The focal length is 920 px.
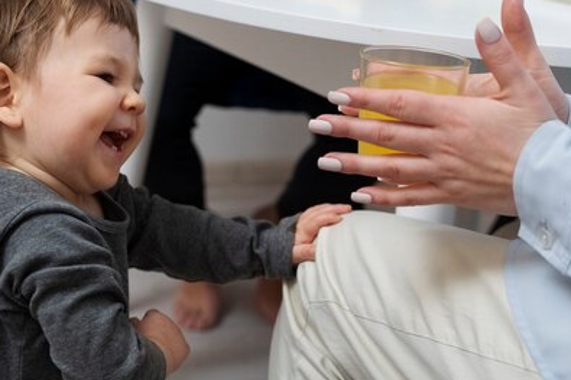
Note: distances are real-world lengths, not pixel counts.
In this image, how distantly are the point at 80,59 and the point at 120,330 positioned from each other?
251mm

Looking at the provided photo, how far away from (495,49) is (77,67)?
39 cm

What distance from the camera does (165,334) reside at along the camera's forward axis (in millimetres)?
928

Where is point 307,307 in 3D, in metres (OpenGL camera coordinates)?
(0.02, -0.11, -0.87)

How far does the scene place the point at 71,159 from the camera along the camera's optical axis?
86cm

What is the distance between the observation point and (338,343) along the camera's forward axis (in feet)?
2.73

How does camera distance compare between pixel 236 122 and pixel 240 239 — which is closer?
pixel 240 239

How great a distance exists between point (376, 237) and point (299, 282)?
0.10 meters

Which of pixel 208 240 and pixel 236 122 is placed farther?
pixel 236 122

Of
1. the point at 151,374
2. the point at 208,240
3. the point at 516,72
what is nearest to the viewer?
the point at 516,72

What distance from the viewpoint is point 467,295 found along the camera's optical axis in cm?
76

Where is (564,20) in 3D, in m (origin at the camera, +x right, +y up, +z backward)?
(0.31, 0.19, -1.00)

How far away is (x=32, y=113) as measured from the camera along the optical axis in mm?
856

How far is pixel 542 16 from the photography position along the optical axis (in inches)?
40.1

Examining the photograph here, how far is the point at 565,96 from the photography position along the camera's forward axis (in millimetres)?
816

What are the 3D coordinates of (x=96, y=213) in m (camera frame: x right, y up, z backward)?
(-0.19, -0.02, -0.94)

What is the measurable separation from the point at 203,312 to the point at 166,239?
74cm

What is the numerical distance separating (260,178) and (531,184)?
5.84ft

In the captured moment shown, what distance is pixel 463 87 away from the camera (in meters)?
0.81

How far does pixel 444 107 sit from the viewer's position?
2.29 ft

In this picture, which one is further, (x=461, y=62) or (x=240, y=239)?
(x=240, y=239)

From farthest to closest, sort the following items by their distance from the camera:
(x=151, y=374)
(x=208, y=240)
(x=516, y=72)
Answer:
(x=208, y=240)
(x=151, y=374)
(x=516, y=72)

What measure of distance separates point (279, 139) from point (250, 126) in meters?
0.09
